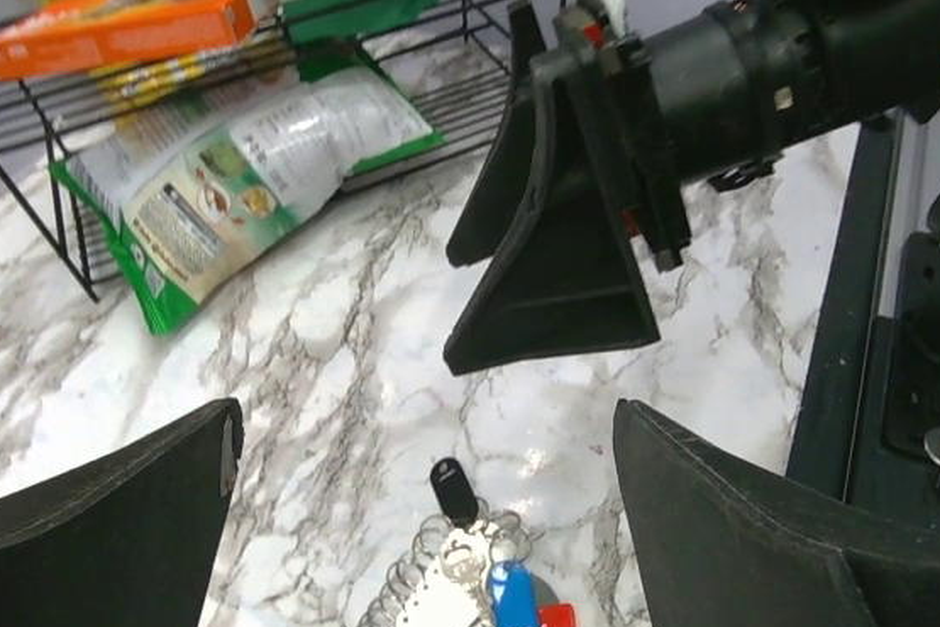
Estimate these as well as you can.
Q: Measure the sideways offset of the blue tag from the jaws.
(1) left by 3.7 cm
(2) right by 3.7 cm
A: (2)
Q: What is the remaining forward travel for the fingers to reach the blue tag?
(1) 4.6 cm
(2) 10.0 cm
A: (1)
